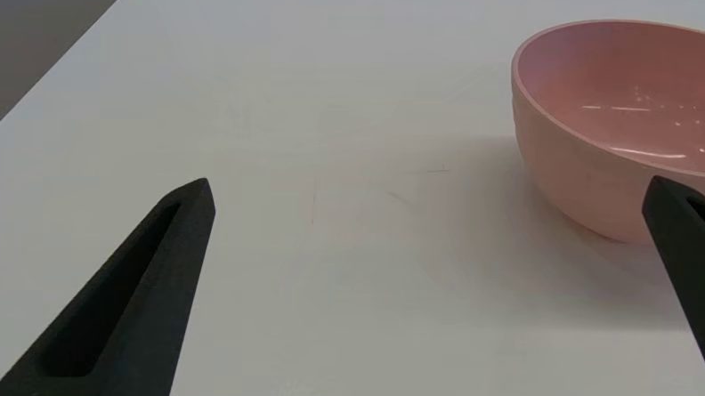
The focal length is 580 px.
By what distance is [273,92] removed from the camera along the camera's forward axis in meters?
0.426

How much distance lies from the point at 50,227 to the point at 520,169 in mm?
264

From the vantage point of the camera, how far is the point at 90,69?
17.97 inches

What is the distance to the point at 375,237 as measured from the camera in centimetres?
29.9

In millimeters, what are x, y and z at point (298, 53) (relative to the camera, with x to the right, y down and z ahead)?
(-42, -117, 474)

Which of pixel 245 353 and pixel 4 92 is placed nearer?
pixel 245 353

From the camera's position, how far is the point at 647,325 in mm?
245

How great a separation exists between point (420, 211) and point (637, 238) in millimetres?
112

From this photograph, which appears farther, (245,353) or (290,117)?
(290,117)

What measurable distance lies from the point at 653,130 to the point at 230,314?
0.269 metres

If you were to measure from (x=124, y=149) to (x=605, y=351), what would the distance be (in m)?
0.299

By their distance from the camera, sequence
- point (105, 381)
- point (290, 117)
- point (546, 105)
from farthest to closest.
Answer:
point (290, 117), point (546, 105), point (105, 381)

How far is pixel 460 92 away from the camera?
0.421 m

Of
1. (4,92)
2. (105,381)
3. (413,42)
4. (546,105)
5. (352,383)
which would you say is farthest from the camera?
(4,92)

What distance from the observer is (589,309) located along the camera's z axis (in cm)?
25.5

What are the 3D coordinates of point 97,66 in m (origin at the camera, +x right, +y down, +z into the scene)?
(-0.196, -0.102, 0.462)

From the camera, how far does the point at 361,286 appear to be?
0.271 meters

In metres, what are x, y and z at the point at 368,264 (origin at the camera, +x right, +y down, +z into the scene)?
(0.009, 0.033, 0.283)

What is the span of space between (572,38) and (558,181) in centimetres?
11.1

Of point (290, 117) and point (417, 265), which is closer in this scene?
point (417, 265)

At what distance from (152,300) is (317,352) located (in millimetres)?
160

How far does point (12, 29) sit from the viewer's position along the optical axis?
2.208 ft

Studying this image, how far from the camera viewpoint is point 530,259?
283mm
